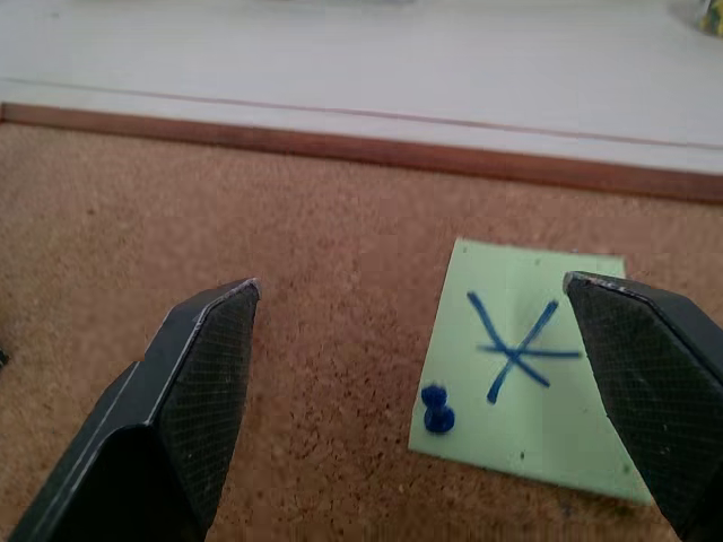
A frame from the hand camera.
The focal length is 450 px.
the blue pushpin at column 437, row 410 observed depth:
11.2 centimetres.
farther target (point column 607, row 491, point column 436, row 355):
Point column 436, row 355.
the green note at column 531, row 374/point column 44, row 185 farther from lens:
Point column 44, row 185.
